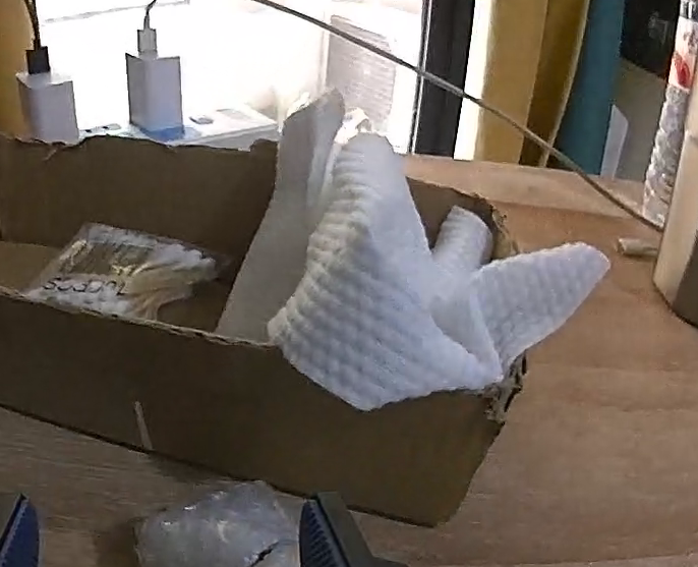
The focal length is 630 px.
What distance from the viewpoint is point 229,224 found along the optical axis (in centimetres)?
28.5

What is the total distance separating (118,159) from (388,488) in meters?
0.195

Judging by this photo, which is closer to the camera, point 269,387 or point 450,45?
point 269,387

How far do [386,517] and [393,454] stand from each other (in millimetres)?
38

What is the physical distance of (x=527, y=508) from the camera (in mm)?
219

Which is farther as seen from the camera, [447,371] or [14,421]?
[14,421]

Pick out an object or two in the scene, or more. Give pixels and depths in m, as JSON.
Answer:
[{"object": "cotton-swab pack", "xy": [127, 276], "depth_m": 0.240}, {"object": "cardboard box", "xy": [177, 378], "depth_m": 0.180}]

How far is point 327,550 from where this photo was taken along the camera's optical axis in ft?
0.330

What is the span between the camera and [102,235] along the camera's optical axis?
0.880 feet

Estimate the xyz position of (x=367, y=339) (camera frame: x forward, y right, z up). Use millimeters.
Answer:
(148, 5, -13)

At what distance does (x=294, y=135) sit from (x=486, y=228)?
8.8 cm

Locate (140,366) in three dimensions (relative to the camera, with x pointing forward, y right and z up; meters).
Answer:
(0.180, -0.062, -0.025)

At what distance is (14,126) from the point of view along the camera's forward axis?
522 millimetres

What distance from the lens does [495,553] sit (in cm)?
20.1

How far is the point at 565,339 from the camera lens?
1.014ft

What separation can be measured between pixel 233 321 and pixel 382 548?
0.378 ft

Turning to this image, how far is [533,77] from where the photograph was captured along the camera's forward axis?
3.074 ft

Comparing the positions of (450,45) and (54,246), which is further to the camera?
(450,45)
